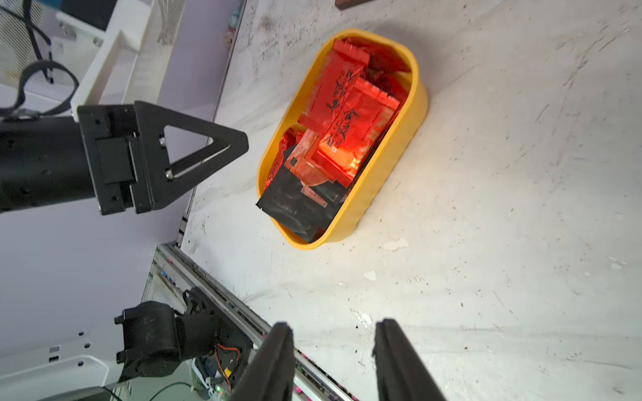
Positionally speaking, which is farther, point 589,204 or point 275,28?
point 275,28

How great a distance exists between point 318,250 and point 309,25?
1.195ft

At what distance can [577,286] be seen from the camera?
0.226 metres

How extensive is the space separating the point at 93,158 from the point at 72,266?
598mm

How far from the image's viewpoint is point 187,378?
1.839 ft

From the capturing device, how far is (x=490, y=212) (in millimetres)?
270

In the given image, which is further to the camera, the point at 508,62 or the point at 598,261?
the point at 508,62

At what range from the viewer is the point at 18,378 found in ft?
1.095

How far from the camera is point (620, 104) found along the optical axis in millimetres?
217

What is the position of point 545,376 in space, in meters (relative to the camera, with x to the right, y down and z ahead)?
(0.182, 0.132, 0.234)

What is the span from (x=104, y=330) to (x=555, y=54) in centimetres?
60.1

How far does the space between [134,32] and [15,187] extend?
0.384ft

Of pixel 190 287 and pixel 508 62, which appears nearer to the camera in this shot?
pixel 508 62

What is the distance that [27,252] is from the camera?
0.562 metres

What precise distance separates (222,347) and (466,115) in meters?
0.484

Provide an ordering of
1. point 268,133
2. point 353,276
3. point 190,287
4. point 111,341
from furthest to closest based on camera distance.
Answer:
point 190,287 → point 268,133 → point 111,341 → point 353,276

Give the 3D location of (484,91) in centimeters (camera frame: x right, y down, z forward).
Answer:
(17.3, -10.8, 28.5)

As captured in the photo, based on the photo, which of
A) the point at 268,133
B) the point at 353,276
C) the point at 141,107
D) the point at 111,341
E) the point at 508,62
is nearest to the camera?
the point at 141,107

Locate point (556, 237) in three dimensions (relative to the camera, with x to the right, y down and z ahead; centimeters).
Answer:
(20.1, 2.9, 23.7)

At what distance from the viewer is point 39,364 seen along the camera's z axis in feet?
1.141

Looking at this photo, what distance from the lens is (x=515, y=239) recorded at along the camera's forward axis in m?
0.255

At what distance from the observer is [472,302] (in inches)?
10.73

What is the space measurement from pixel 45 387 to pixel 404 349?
1.497 ft
